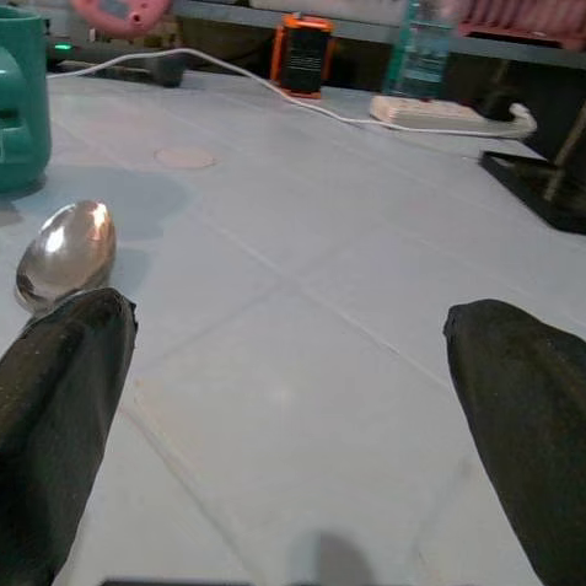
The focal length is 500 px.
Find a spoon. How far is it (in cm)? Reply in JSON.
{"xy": [68, 258], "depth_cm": 21.3}
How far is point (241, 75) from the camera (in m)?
0.667
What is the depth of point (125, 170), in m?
0.350
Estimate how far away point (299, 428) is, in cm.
17.6
